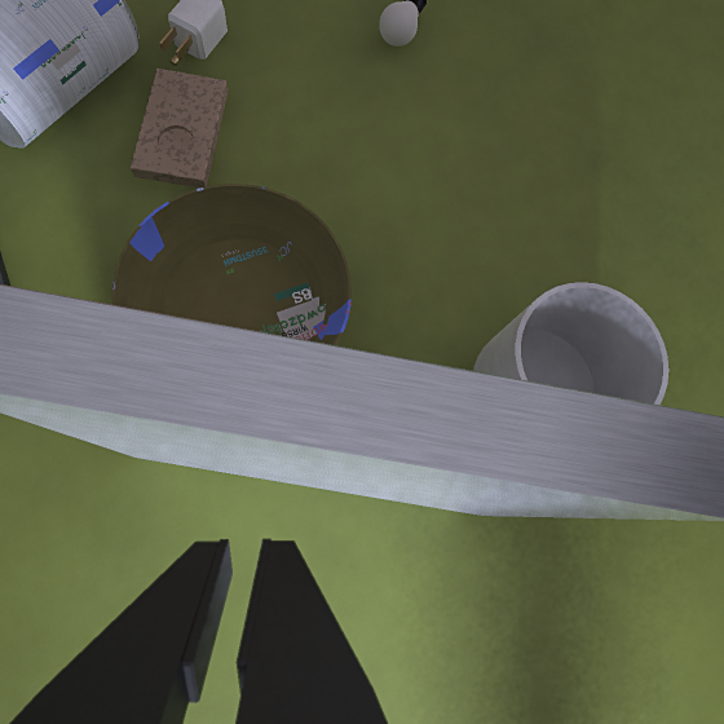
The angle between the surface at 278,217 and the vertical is 36°.
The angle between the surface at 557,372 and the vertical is 90°.
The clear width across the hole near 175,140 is 0.024 m.
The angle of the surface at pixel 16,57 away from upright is 47°.
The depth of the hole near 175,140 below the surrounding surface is 0.003 m.
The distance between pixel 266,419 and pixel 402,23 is 0.376 m.
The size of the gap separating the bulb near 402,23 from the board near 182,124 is 0.121 m.
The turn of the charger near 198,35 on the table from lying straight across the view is 61°.
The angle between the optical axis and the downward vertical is 16°.
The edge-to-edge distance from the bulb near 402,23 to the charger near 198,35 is 0.111 m.
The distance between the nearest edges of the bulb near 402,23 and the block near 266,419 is 0.298 m.
